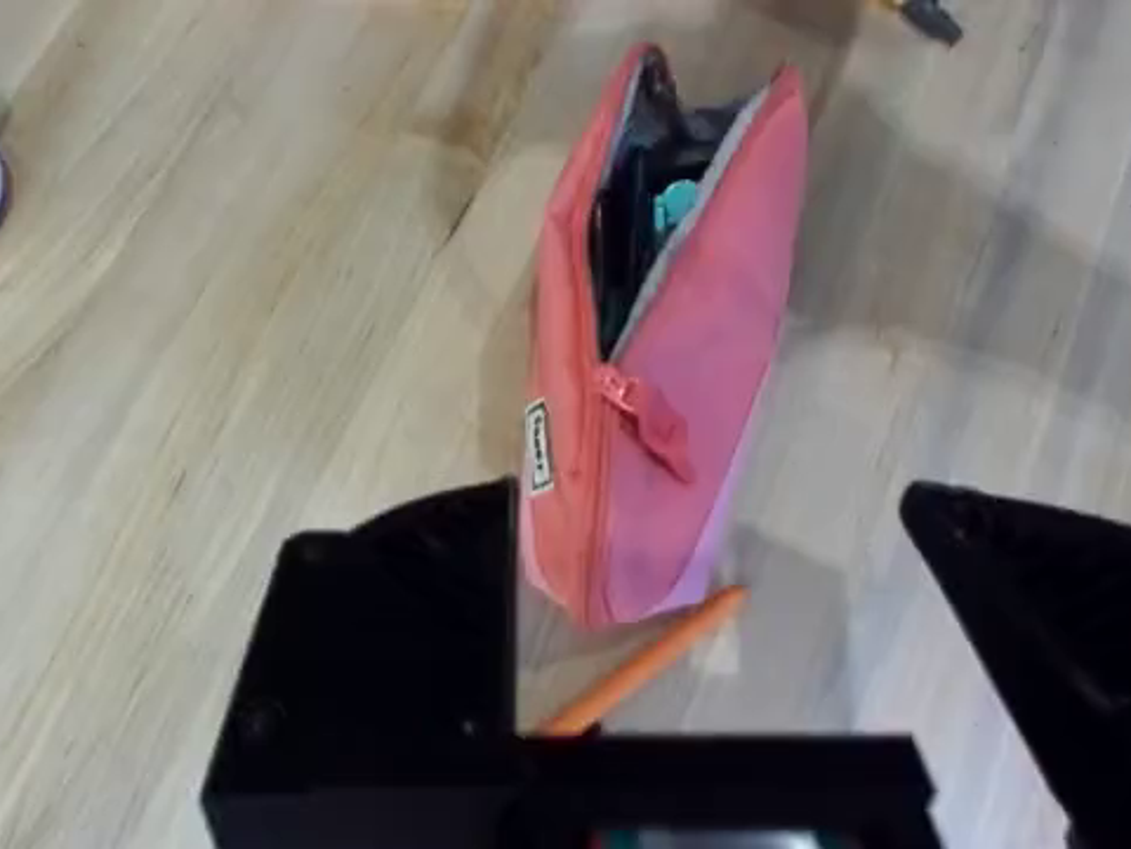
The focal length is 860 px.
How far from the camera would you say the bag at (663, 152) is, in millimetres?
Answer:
~378 mm
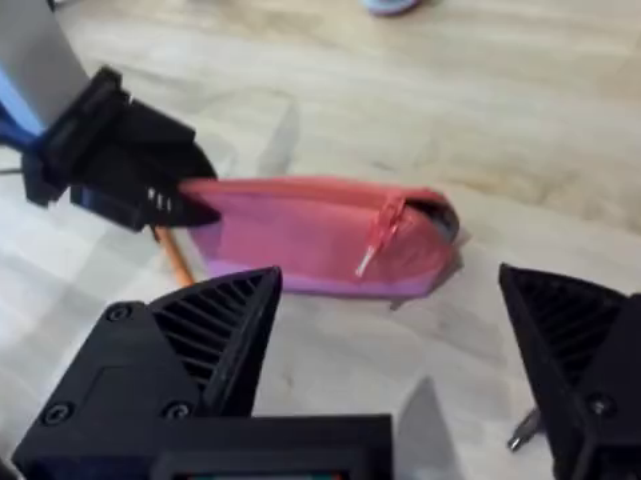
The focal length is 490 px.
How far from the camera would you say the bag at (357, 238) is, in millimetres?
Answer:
~349 mm
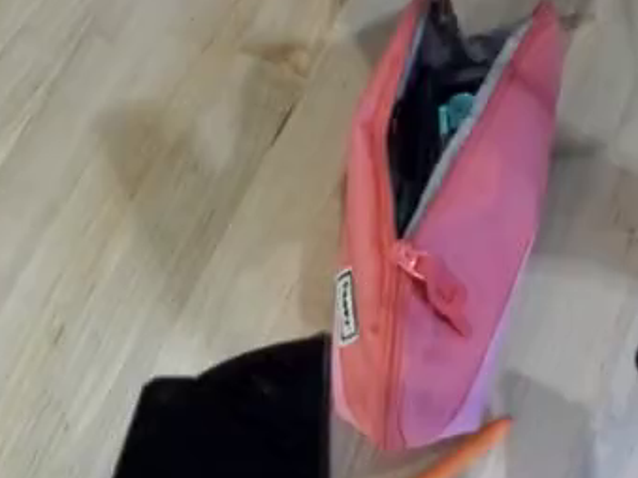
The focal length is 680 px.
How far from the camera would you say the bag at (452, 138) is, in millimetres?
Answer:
~324 mm
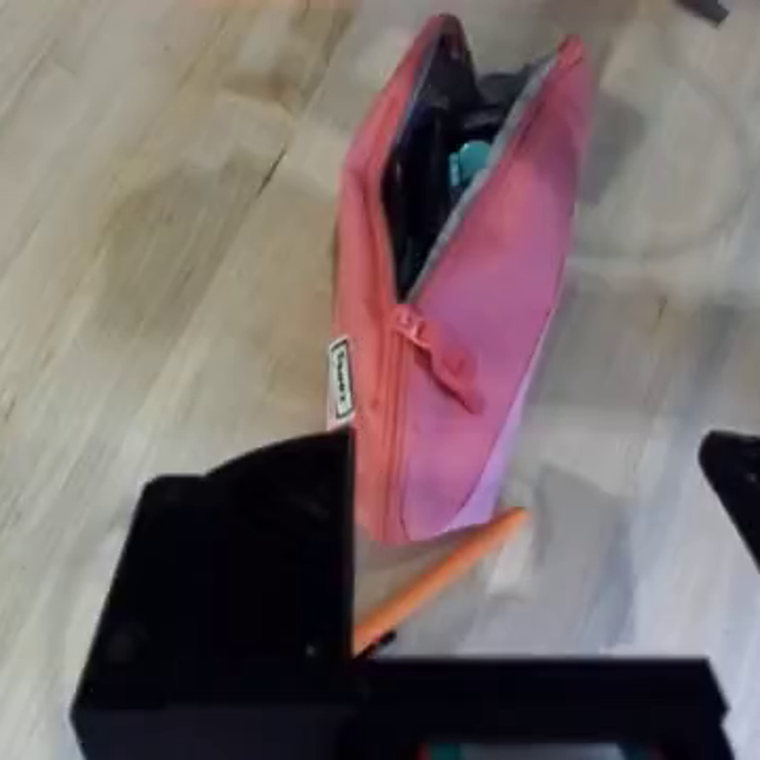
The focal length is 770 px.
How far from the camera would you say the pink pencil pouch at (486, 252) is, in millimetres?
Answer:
~313 mm
